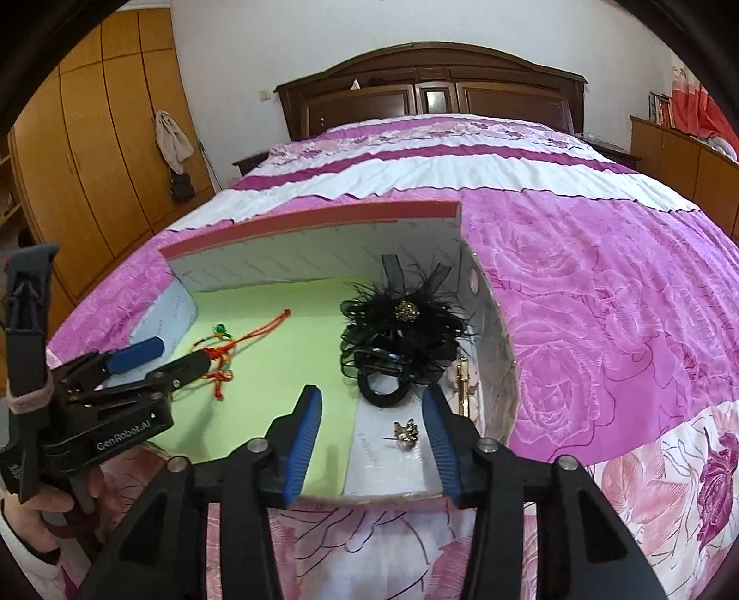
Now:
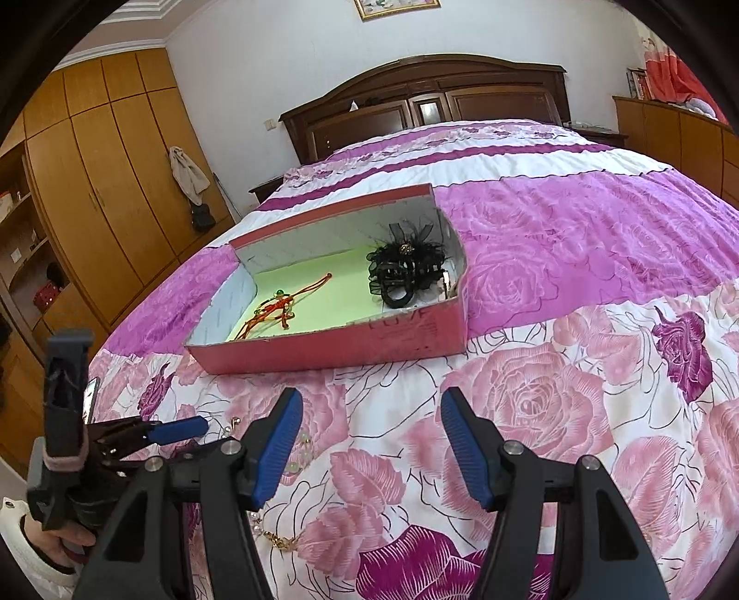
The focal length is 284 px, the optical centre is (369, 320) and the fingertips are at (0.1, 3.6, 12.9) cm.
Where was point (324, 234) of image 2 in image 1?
[286, 252]
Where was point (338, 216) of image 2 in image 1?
[307, 232]
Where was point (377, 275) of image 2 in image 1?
[353, 349]
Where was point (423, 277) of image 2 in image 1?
[426, 356]
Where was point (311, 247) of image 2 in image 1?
[265, 269]
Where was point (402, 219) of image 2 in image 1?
[404, 248]
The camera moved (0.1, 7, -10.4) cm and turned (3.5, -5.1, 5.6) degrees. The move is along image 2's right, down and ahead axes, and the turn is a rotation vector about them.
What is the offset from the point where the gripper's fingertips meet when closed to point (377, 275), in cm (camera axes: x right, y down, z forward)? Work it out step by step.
Match in image 1: (353, 349)
Lens distortion: small
Corrected for the turn = (353, 349) rotated by (-3.5, 5.1, -5.6) degrees = (382, 367)
Disparity in y = 367 - 275 = 92 px
Pixels from centre = 367 - 320 = 47 px
Depth = (focal length * move down - pixels from centre * move ahead) / disparity = (284 * 7 - 47 * (-10.4)) / 92 = (1988 - (-488.8)) / 92 = 2476.8 / 92 = 26.9 cm
Right of the camera = (x - centre x) * depth / focal length = (377 - 369) * 26.9 / 284 = 0.8 cm
Down from the camera = (y - centre y) * depth / focal length = (275 - 320) * 26.9 / 284 = -4.3 cm
From the fingertips = (right, down, depth) - fingertips = (0.8, -4.3, 26.9) - (0.1, 3.6, 12.9) = (0.7, -7.9, 14.0) cm
Would the fingertips close on that exact spot? no
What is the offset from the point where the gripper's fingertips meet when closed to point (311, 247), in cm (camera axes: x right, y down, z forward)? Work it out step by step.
Match in image 1: (265, 269)
Lens distortion: small
Corrected for the turn = (265, 269) rotated by (-3.5, 5.1, -5.6) degrees = (290, 297)
Disparity in y = 297 - 247 = 50 px
Pixels from centre = 297 - 320 = -23 px
Depth = (focal length * move down - pixels from centre * move ahead) / disparity = (284 * 7 - (-23) * (-10.4)) / 50 = (1988 - 239.2) / 50 = 1748.8 / 50 = 35.0 cm
Right of the camera ≈ -7.4 cm
Down from the camera ≈ -9.4 cm
From the fingertips = (right, down, depth) - fingertips = (-7.4, -9.4, 35.0) - (0.1, 3.6, 12.9) = (-7.5, -13.0, 22.1) cm
Would the fingertips close on that exact spot? no
